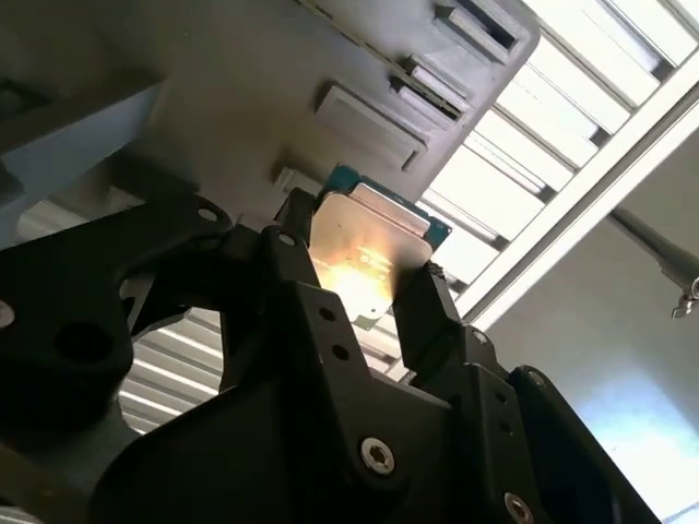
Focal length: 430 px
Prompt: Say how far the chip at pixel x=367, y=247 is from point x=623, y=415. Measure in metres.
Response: roughly 1.961 m

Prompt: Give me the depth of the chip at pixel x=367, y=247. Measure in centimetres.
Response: 14.1 cm, roughly.

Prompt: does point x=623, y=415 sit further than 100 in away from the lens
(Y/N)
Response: N

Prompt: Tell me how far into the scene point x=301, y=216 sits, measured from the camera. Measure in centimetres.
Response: Roughly 13.0 cm.

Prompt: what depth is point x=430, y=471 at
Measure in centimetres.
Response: Looks like 7.2 cm.

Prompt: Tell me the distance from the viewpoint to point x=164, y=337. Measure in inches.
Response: The camera is 12.1 in from point x=164, y=337.

